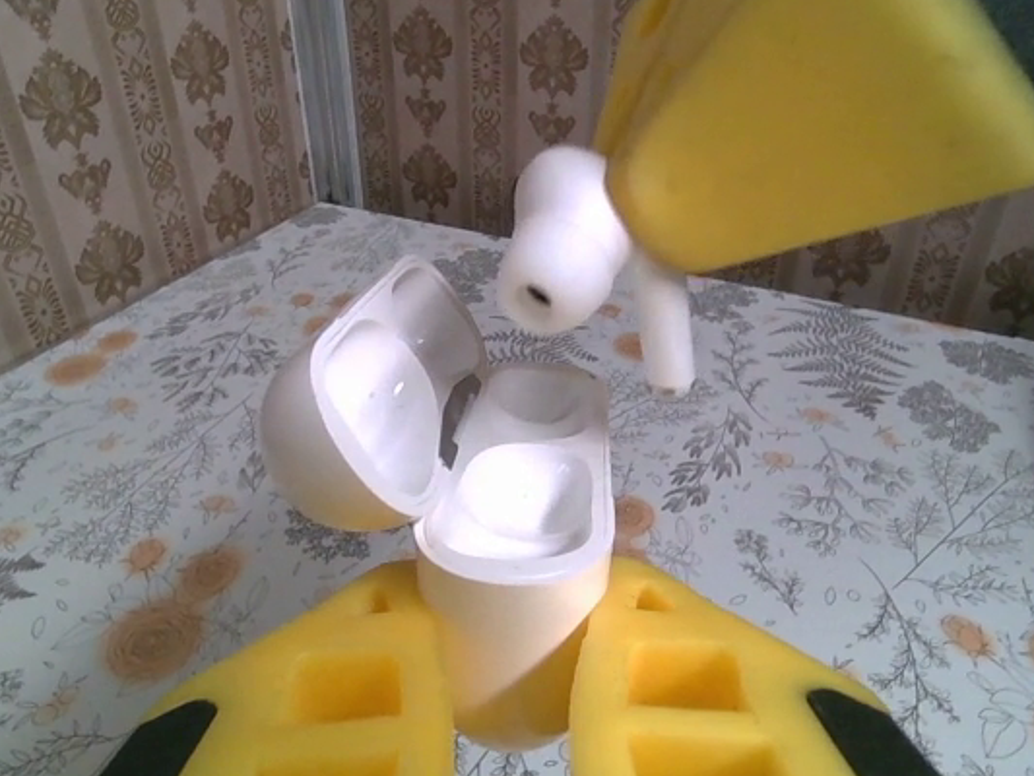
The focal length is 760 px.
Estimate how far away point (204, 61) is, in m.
0.682
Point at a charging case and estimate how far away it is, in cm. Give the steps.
Pixel: (392, 427)
Edges: (346, 310), (583, 625)
Size in pixels = sqrt((583 - 346)^2 + (625 - 310)^2) = 394 px
Physical size: about 4.3 cm
Depth = focal length * physical size / size in pixels = 760 * 4.3 / 394 = 8.3 cm
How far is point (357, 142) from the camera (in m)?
0.841
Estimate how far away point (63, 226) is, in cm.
59.5
